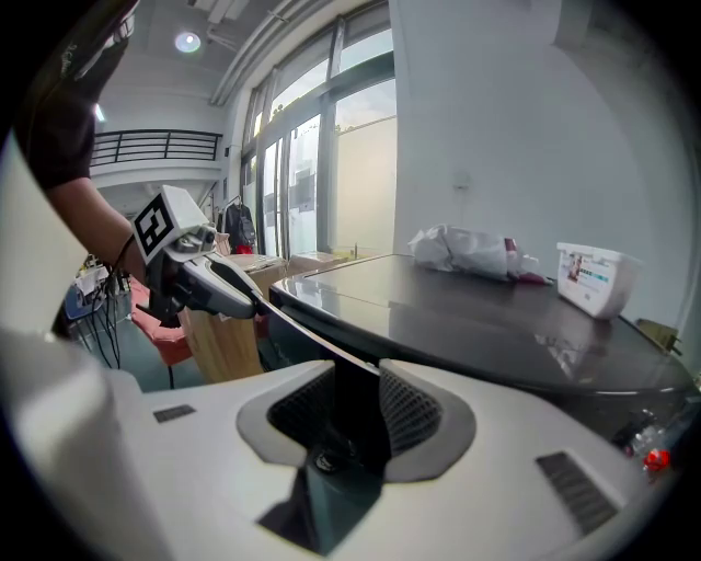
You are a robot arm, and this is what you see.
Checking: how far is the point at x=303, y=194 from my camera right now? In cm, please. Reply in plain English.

It's roughly 179.7 centimeters from the lens.

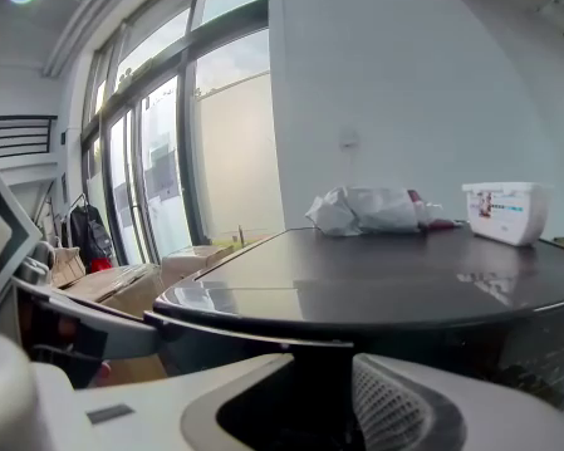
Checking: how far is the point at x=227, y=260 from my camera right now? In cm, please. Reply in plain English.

It's roughly 28.3 centimeters from the lens.

